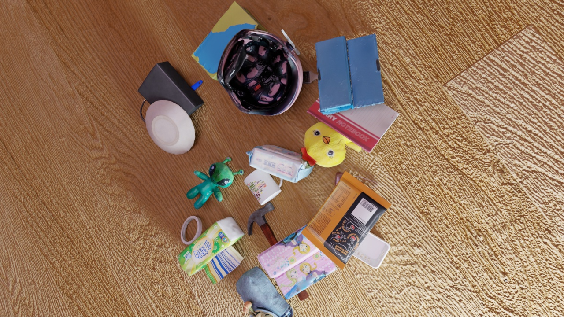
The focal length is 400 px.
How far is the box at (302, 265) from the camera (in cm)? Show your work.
Edge pixels: (283, 296), (333, 262)
Actual size ~ 17.6 cm
Apparent size = sqrt((333 - 283)**2 + (296 - 262)**2) = 60 px
Distance from the camera = focal length * actual size / apparent size = 400 * 17.6 / 60 = 117.3 cm
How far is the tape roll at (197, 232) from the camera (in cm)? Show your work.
Edge pixels: (190, 216), (190, 244)
Actual size ~ 9.1 cm
Apparent size = 244 - 216 = 28 px
Distance from the camera = focal length * actual size / apparent size = 400 * 9.1 / 28 = 130.0 cm
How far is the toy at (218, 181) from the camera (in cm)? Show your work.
Edge pixels: (186, 195), (243, 171)
Actual size ~ 19.8 cm
Apparent size = sqrt((243 - 186)**2 + (195 - 171)**2) = 62 px
Distance from the camera = focal length * actual size / apparent size = 400 * 19.8 / 62 = 127.7 cm
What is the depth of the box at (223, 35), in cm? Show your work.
Edge pixels: (250, 14), (201, 66)
Actual size ~ 22.1 cm
Apparent size = sqrt((250 - 201)**2 + (66 - 14)**2) = 71 px
Distance from the camera = focal length * actual size / apparent size = 400 * 22.1 / 71 = 124.5 cm
